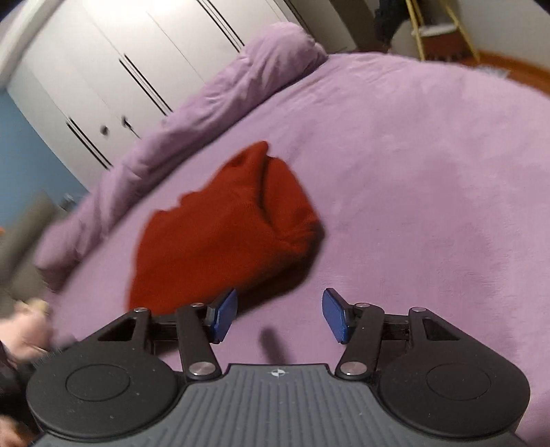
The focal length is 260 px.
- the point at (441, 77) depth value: 26 centimeters
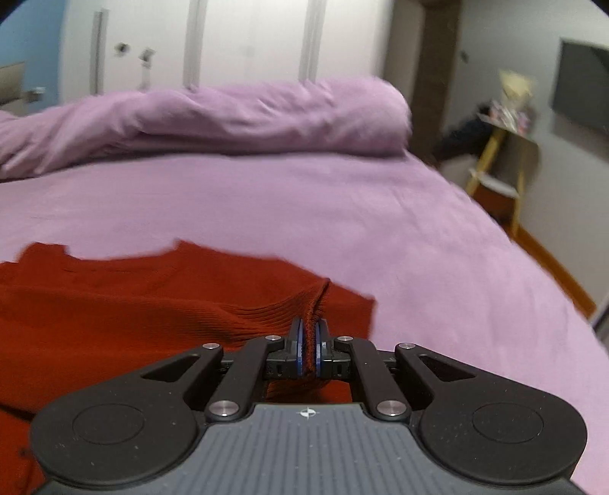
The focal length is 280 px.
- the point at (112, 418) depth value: 4 centimeters
